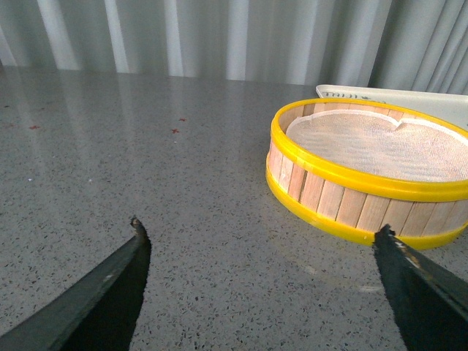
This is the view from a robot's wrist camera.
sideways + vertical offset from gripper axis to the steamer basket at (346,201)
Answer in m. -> Shift 0.087 metres to the right and 0.069 metres down.
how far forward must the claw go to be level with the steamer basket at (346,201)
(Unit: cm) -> Around 12.5 centimetres forward.
